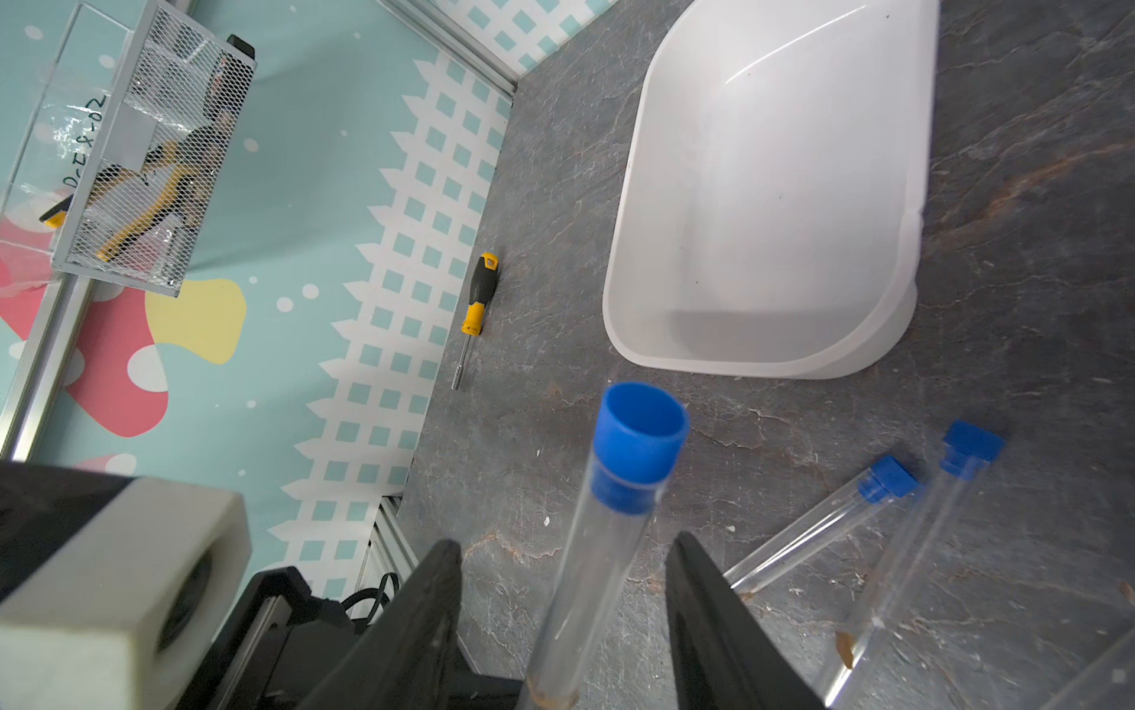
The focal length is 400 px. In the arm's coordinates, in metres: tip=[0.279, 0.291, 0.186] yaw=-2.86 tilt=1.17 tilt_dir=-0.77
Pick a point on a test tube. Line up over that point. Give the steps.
Test tube: pixel (896, 580)
Spot straight below the gripper: (831, 565)
Error right in the picture ≈ 0.024 m
Error up in the picture ≈ -0.006 m
Picture right, in the arm's axes = (cos(yaw), sin(yaw)) = (cos(-2.86), sin(-2.86)) = (-0.961, -0.278)
Picture up, in the arm's axes = (-sin(yaw), cos(yaw)) = (0.278, -0.961)
Move = error right × picture right + error up × picture up = 0.024 × (-0.961, -0.278) + (-0.006) × (0.278, -0.961) = (-0.025, -0.001) m
Goal = tip + move = (0.279, 0.291) + (-0.025, -0.001) = (0.254, 0.290) m
Length of the move = √((-0.025)² + (-0.001)²) = 0.025 m
Lined up to begin with (within 0.02 m)? 0.025 ≥ 0.02, so no
